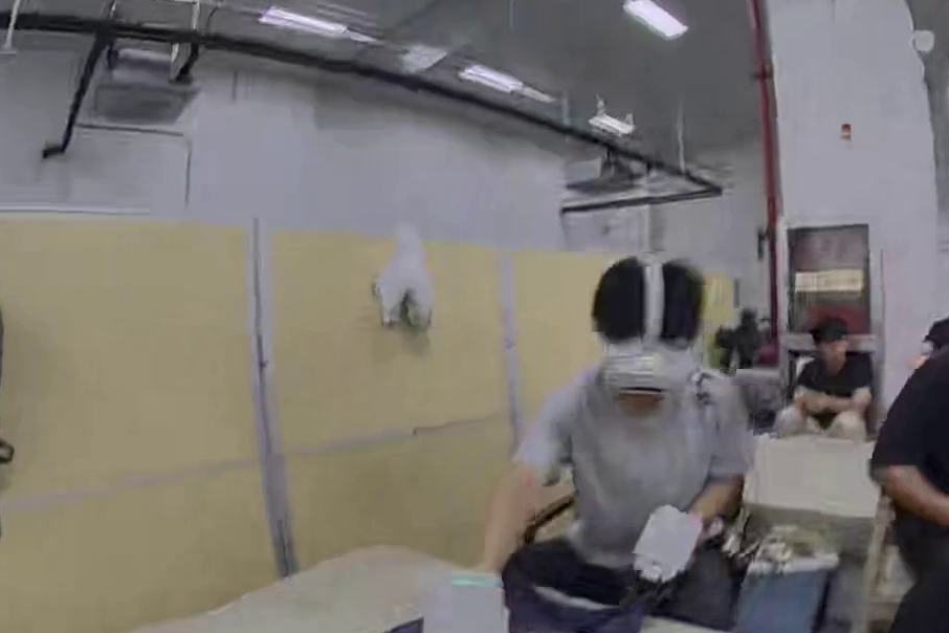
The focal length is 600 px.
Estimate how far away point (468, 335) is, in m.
2.056
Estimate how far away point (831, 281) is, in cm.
350.1
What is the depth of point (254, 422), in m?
1.504
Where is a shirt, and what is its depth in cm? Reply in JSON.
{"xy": [632, 466], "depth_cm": 133.9}
